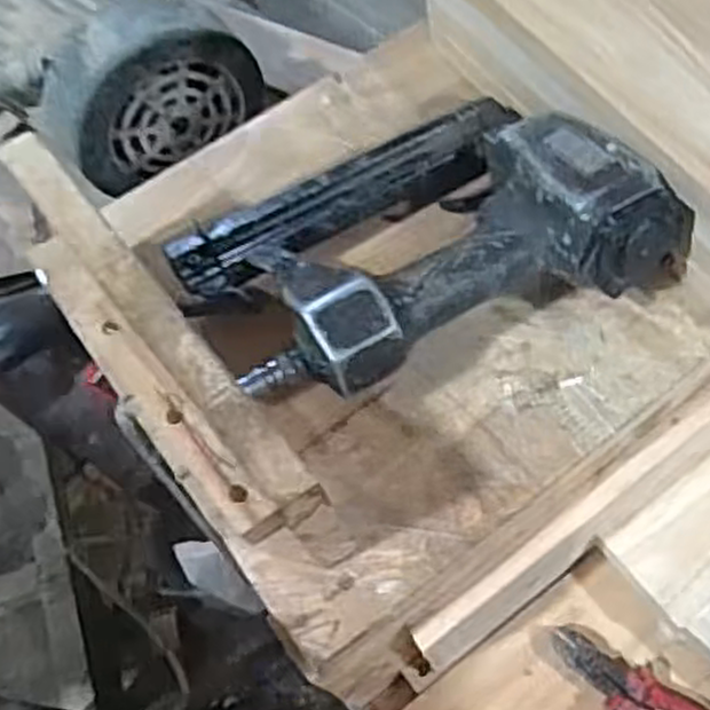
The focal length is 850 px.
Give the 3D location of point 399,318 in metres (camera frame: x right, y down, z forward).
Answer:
(0.023, -0.017, 0.412)

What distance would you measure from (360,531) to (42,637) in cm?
119.7

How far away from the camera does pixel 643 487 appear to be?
0.53 m

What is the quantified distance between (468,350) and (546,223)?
0.09m

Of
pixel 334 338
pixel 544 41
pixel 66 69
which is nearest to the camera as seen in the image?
pixel 334 338

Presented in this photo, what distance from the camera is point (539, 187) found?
16.88 inches

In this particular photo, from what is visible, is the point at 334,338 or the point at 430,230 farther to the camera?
the point at 430,230

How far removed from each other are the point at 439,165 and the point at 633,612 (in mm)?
305

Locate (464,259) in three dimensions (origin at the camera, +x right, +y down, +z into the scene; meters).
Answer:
(0.056, -0.047, 0.425)

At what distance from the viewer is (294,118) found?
1.846 feet

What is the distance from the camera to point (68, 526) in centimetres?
149.0

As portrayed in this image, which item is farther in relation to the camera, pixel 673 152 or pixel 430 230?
pixel 430 230

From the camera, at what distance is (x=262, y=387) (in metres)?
0.41

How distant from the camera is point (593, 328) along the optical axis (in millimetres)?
460

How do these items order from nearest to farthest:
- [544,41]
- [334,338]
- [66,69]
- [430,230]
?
[334,338]
[544,41]
[430,230]
[66,69]

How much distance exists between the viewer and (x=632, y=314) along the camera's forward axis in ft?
1.50

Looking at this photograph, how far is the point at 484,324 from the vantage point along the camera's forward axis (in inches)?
18.56

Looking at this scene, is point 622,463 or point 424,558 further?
point 622,463

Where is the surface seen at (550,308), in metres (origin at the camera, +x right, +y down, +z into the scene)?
(0.111, -0.026, 0.471)

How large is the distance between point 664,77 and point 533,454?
8.19 inches

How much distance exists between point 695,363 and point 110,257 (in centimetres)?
29.4

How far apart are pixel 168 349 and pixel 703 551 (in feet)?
1.12

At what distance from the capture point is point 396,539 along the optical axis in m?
0.42
